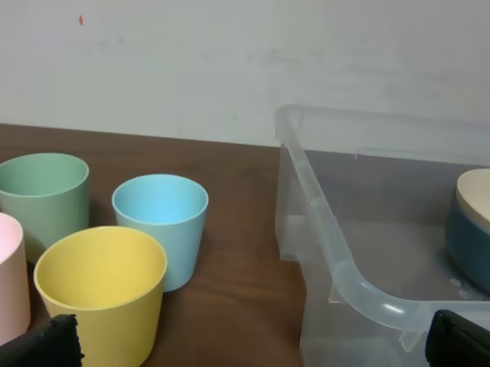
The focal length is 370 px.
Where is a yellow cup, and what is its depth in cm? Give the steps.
Position in the image: (103, 293)
Edge pixels: (78, 232), (148, 356)
Size in pixels = √((148 - 78)² + (356 - 232)²) = 142 px
True size ≈ 10.2 cm
Distance from the camera = focal length × true size / size in pixels = 370 × 10.2 / 142 = 26.6 cm
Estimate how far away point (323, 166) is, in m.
0.403
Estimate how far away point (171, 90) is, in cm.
56.9
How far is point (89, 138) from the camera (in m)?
0.579
